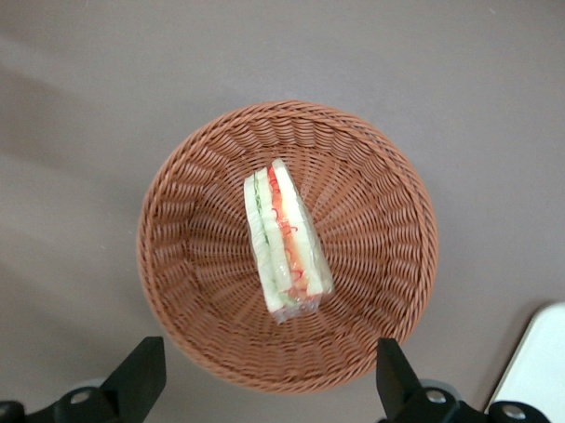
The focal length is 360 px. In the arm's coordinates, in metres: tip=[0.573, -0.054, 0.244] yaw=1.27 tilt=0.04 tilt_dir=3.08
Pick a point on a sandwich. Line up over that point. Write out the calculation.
Sandwich: pixel (284, 242)
Spot straight below the gripper: (285, 274)
Error right in the picture ≈ -0.002 m
Error up in the picture ≈ 0.022 m
Picture right, in the arm's axes = (cos(yaw), sin(yaw)) = (cos(1.27), sin(1.27)) = (0.296, 0.955)
Picture up, in the arm's axes = (-sin(yaw), cos(yaw)) = (-0.955, 0.296)
Move = error right · picture right + error up · picture up = -0.002 · (0.296, 0.955) + 0.022 · (-0.955, 0.296) = (-0.022, 0.005) m
Target = tip + move = (0.573, -0.054) + (-0.022, 0.005) = (0.551, -0.049) m
Distance to move = √((-0.022)² + 0.005²) = 0.023 m
Lined up before the move (within 0.02 m)? 0.023 ≥ 0.02, so no
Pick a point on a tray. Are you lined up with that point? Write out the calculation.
Tray: pixel (554, 373)
Spot straight below the gripper: (285, 274)
Error right in the picture ≈ 0.313 m
Error up in the picture ≈ -0.157 m
Picture right, in the arm's axes = (cos(yaw), sin(yaw)) = (cos(1.27), sin(1.27)) = (0.296, 0.955)
Picture up, in the arm's axes = (-sin(yaw), cos(yaw)) = (-0.955, 0.296)
Move = error right · picture right + error up · picture up = 0.313 · (0.296, 0.955) + (-0.157) · (-0.955, 0.296) = (0.243, 0.252) m
Target = tip + move = (0.573, -0.054) + (0.243, 0.252) = (0.816, 0.198) m
Distance to move = √(0.243² + 0.252²) = 0.350 m
Lined up (within 0.02 m)? 0.350 ≥ 0.02, so no
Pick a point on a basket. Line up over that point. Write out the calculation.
Basket: pixel (186, 279)
Spot straight below the gripper: (285, 274)
Error right in the picture ≈ -0.113 m
Error up in the picture ≈ -0.033 m
Picture right, in the arm's axes = (cos(yaw), sin(yaw)) = (cos(1.27), sin(1.27)) = (0.296, 0.955)
Picture up, in the arm's axes = (-sin(yaw), cos(yaw)) = (-0.955, 0.296)
Move = error right · picture right + error up · picture up = -0.113 · (0.296, 0.955) + (-0.033) · (-0.955, 0.296) = (-0.002, -0.118) m
Target = tip + move = (0.573, -0.054) + (-0.002, -0.118) = (0.571, -0.172) m
Distance to move = √((-0.002)² + (-0.118)²) = 0.118 m
Lined up before the move (within 0.02 m)? 0.118 ≥ 0.02, so no
